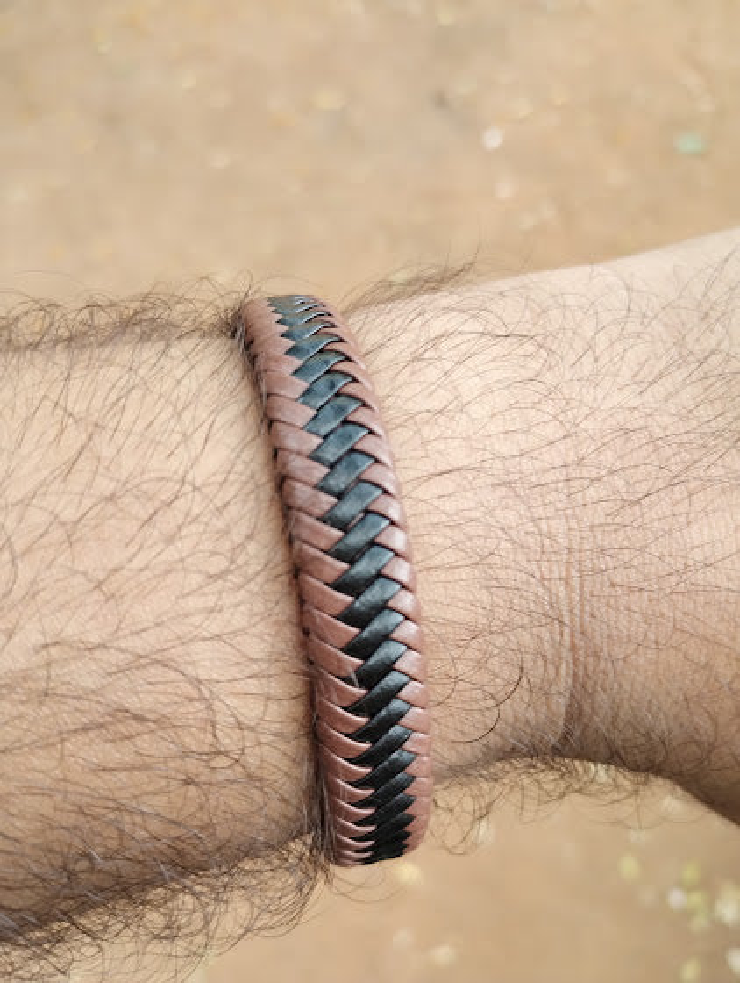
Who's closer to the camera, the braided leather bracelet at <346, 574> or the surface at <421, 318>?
That would be the braided leather bracelet at <346, 574>.

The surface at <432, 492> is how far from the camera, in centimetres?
20.4 cm.

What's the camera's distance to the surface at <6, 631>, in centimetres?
Close to 18.9 cm.

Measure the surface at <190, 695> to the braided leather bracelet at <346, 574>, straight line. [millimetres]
My estimate is 23 mm.

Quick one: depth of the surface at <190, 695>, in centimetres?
Estimated at 19.3 cm.

